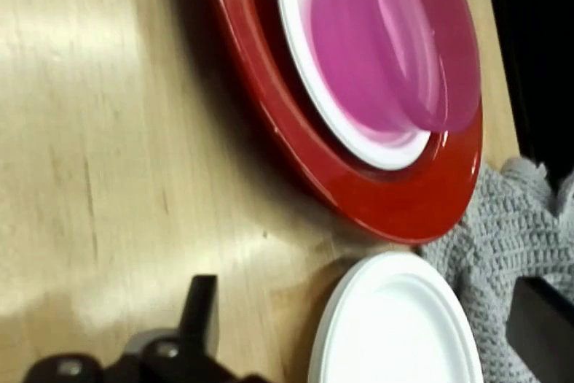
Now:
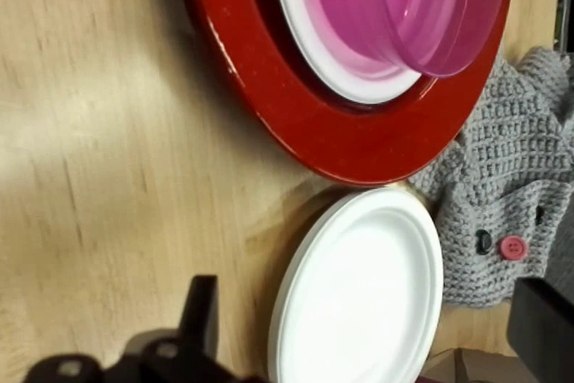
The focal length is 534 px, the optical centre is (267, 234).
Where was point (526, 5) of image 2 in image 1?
[494, 126]
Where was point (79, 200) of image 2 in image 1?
[97, 205]
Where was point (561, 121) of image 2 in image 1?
[555, 215]
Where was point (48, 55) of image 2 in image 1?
[80, 57]
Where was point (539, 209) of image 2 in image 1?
hidden
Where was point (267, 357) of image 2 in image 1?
out of view
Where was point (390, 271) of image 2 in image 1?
[421, 359]
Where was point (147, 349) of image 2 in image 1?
on the gripper
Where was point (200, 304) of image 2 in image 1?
on the gripper
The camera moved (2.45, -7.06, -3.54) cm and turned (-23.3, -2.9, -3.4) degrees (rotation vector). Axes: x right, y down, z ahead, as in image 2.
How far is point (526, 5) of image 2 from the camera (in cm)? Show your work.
Match in image 1: (494, 126)
Lens distortion: small
With the camera's turn undone = (494, 126) rotated by (23.3, 2.9, 3.4) degrees = (589, -124)
Disparity in y = -124 - 5 = -129 px
Pixels from centre = -124 - 234 = -358 px
Depth = (focal length * move down - pixels from centre * move ahead) / disparity = (534 * (-7.06) - (-358) * (-3.54)) / (-129) = (-3770.04 - 1267.32) / (-129) = -5037.36 / (-129) = 39.0 cm
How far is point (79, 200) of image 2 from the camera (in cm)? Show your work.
Match in image 1: (97, 205)
Lens distortion: small
With the camera's turn undone = (97, 205) rotated by (23.3, 2.9, 3.4) degrees = (118, -40)
Disparity in y = -40 - 200 = -240 px
Pixels from centre = -40 - 234 = -274 px
Depth = (focal length * move down - pixels from centre * move ahead) / disparity = (534 * (-7.06) - (-274) * (-3.54)) / (-240) = (-3770.04 - 969.96) / (-240) = -4740 / (-240) = 19.8 cm
